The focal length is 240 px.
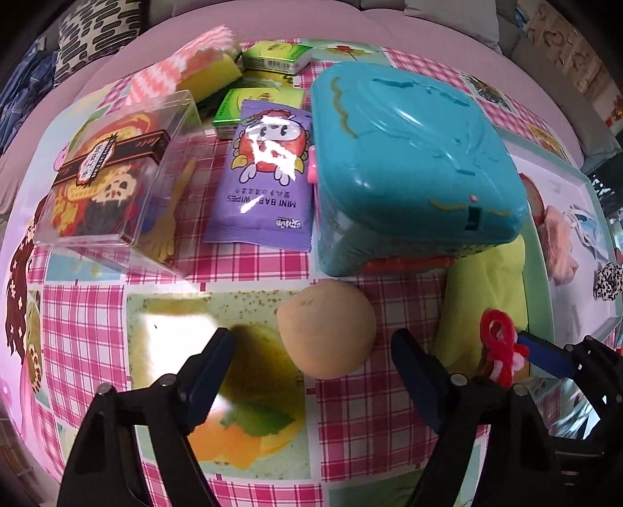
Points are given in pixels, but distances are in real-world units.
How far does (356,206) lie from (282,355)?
92 mm

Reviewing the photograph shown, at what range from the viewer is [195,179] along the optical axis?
0.468 ft

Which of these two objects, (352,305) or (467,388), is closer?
(467,388)

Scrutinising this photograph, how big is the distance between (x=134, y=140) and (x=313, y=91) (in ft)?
0.291

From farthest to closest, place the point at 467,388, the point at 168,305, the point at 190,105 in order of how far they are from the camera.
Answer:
the point at 168,305, the point at 190,105, the point at 467,388

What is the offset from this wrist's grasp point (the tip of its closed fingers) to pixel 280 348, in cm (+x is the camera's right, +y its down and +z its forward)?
(-1.6, 0.7, -1.0)

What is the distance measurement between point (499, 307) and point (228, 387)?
18.3 centimetres

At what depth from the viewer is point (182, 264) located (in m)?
0.128

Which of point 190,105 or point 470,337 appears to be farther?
point 470,337

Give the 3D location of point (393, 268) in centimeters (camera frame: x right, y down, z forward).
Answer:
(3.7, 0.0, 10.1)

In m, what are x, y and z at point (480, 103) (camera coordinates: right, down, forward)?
(0.231, -0.224, 0.204)

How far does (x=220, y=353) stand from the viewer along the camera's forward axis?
3.65 inches

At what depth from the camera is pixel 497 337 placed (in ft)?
0.365

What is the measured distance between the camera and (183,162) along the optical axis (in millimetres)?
109

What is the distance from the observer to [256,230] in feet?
0.430

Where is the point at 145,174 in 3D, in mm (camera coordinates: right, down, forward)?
(-70, -40, 79)

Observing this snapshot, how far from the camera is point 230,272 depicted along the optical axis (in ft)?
0.425

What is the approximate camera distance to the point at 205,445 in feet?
0.331

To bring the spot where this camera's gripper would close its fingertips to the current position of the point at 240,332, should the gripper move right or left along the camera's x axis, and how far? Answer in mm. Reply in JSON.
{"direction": "left", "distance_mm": 38}

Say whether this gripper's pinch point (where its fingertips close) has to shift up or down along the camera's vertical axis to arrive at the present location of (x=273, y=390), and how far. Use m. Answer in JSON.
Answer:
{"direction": "down", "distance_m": 0.030}

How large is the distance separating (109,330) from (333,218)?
0.158m

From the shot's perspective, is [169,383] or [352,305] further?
[352,305]

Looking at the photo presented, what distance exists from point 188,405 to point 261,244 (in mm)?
92

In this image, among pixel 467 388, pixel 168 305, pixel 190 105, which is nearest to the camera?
pixel 467 388

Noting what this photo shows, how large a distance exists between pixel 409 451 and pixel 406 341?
0.263 feet

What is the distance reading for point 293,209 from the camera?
5.09 inches

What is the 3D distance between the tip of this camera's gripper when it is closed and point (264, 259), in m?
0.047
